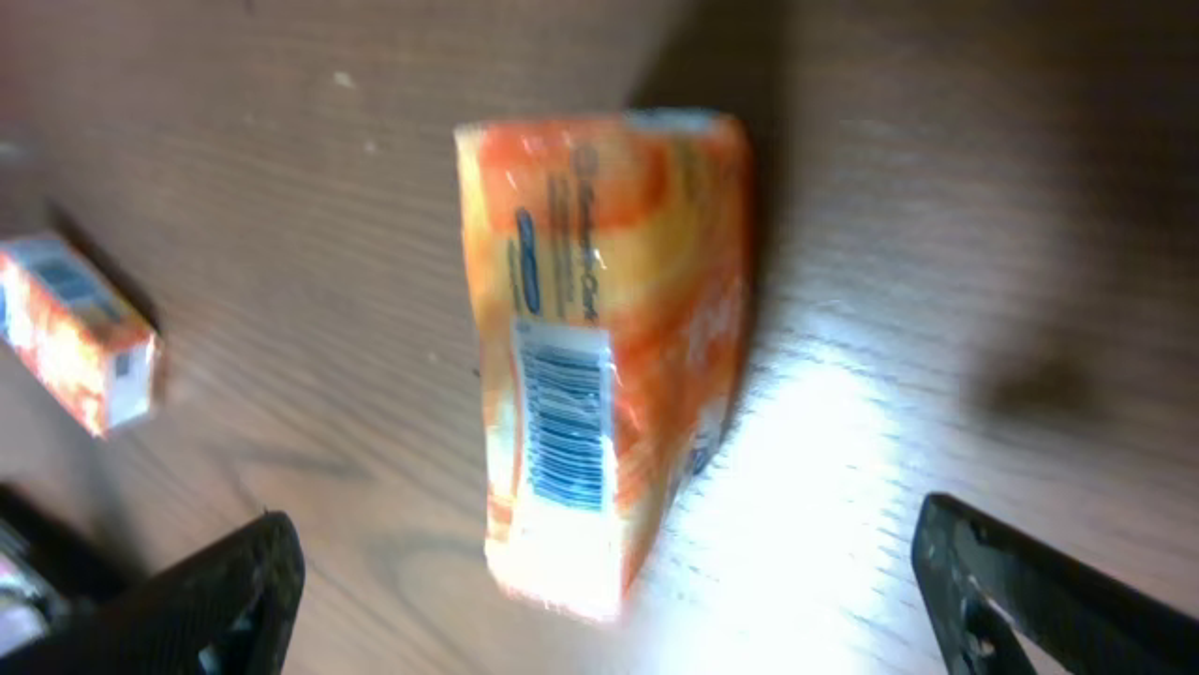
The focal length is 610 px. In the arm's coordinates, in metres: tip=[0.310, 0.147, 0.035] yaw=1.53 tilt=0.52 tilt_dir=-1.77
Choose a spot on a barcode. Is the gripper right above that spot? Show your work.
Barcode: pixel (564, 353)
Spot straight below the gripper: (592, 558)
Offset right in the picture ≈ -0.002 m
Offset up in the picture ≈ 0.035 m
Picture right, in the arm's axes = (cos(yaw), sin(yaw)) = (cos(1.53), sin(1.53)) = (0.041, 0.999)
Picture up, in the arm's axes = (-sin(yaw), cos(yaw)) = (-0.999, 0.041)
Move = offset right × picture right + offset up × picture up = -0.002 × (0.041, 0.999) + 0.035 × (-0.999, 0.041) = (-0.035, -0.001) m
New position = tip + move = (0.310, 0.147) + (-0.035, -0.001) = (0.275, 0.146) m
Length of the move = √((-0.035)² + (-0.001)²) = 0.035 m
Lined up (within 0.02 m)? 0.035 ≥ 0.02, so no
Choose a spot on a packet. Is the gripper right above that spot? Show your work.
Packet: pixel (606, 197)
Spot straight below the gripper: (592, 558)
Offset right in the picture ≈ 0.003 m
Offset up in the picture ≈ 0.056 m
Picture right, in the arm's axes = (cos(yaw), sin(yaw)) = (cos(1.53), sin(1.53)) = (0.041, 0.999)
Picture up, in the arm's axes = (-sin(yaw), cos(yaw)) = (-0.999, 0.041)
Move = offset right × picture right + offset up × picture up = 0.003 × (0.041, 0.999) + 0.056 × (-0.999, 0.041) = (-0.056, 0.005) m
New position = tip + move = (0.310, 0.147) + (-0.056, 0.005) = (0.254, 0.152) m
Length of the move = √((-0.056)² + 0.005²) = 0.056 m
Lined up (within 0.02 m)? 0.056 ≥ 0.02, so no
